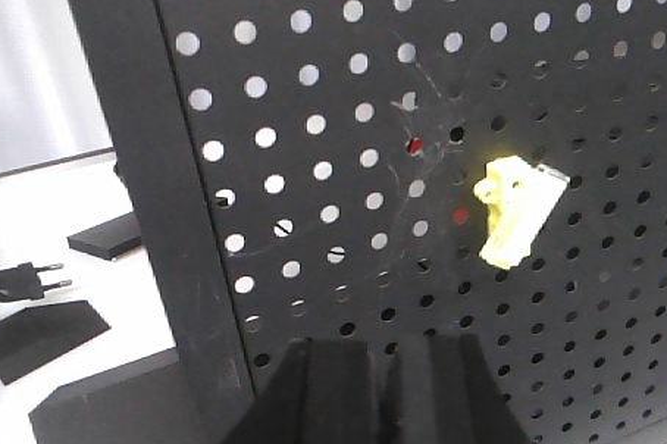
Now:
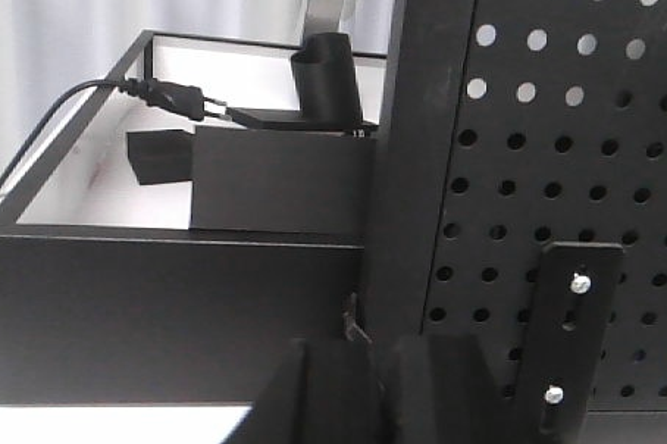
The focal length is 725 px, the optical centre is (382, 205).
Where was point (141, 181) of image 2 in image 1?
[5, 381]
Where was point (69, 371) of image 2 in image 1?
out of view
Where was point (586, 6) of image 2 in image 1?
[330, 269]
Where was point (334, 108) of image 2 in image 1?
hidden
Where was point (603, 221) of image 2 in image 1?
hidden
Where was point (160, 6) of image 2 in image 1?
out of view
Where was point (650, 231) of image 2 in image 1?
hidden
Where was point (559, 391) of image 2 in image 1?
out of view
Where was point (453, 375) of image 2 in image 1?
on the gripper
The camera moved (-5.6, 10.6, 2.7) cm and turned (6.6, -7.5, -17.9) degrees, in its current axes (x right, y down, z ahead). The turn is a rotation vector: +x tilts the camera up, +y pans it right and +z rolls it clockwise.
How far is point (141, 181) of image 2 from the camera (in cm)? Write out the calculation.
In image 1: (5, 381)
Lens distortion: small
Without the rotation = (5, 381) rotated by (-6.6, 7.5, 17.9) degrees = (63, 350)
Shift in y = 350 - 181 = 169 px
Pixels from centre = 350 - 205 = 145 px
Depth = (focal length · move down - pixels from centre · move ahead) / shift = (725 · 10.6 - 145 · 2.7) / 169 = (7685 - 391.5) / 169 = 7293.5 / 169 = 43.2 cm
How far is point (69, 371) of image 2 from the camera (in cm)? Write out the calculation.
In image 1: out of view, so can't triangulate
Estimated depth ≈ 27.2 cm
